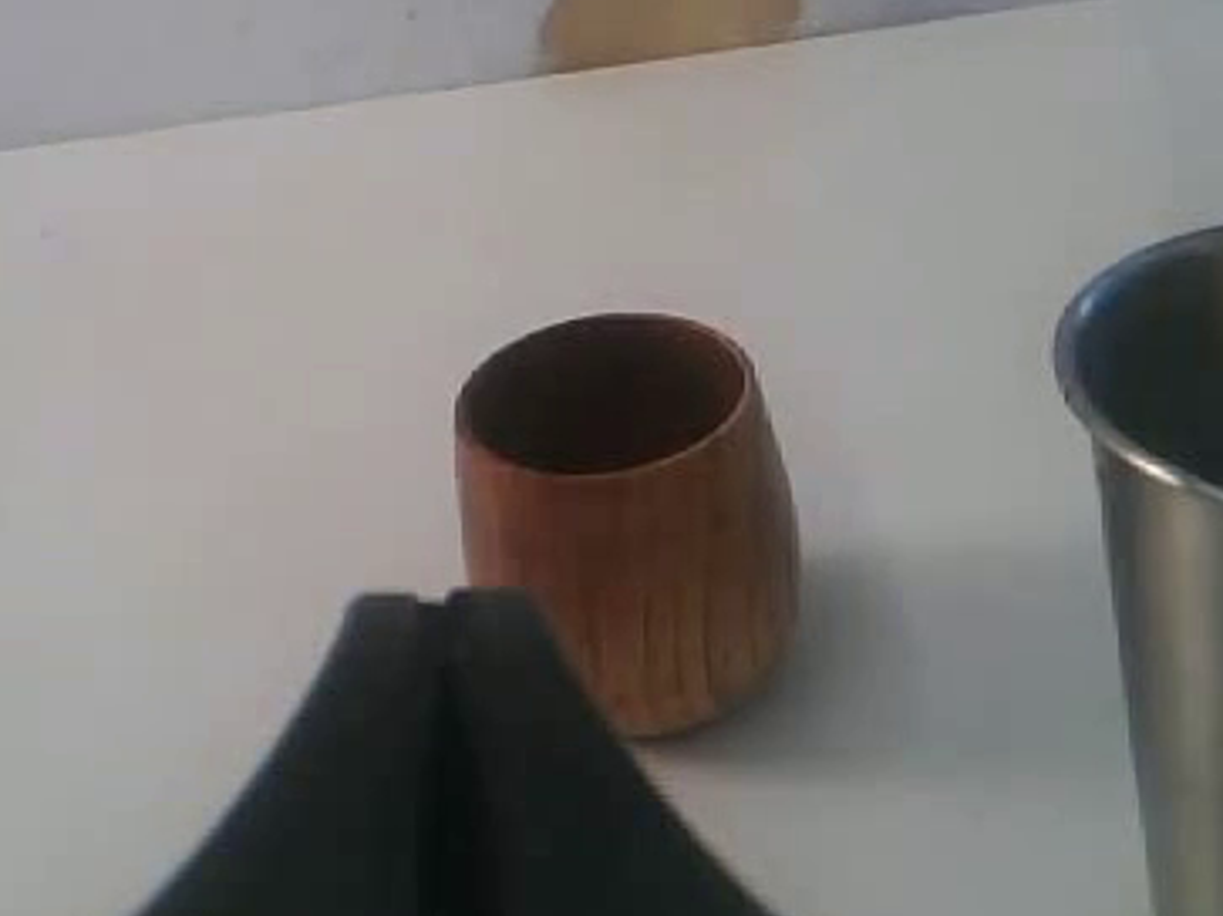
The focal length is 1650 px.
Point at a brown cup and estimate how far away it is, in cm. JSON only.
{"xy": [624, 493], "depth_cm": 32.0}
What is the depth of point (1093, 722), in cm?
33.8
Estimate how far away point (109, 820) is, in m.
0.369
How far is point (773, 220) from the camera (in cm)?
56.1
